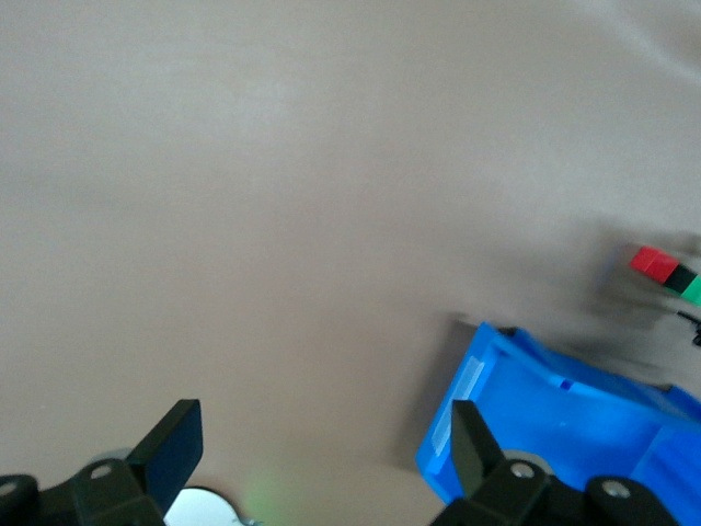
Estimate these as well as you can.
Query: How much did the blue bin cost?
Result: I can't tell the blue bin's price from a photo.
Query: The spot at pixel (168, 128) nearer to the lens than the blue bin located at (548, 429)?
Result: yes
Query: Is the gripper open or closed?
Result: The gripper is open, with a wide gap between its fingers.
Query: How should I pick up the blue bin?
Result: Grip it firmly by the rim.
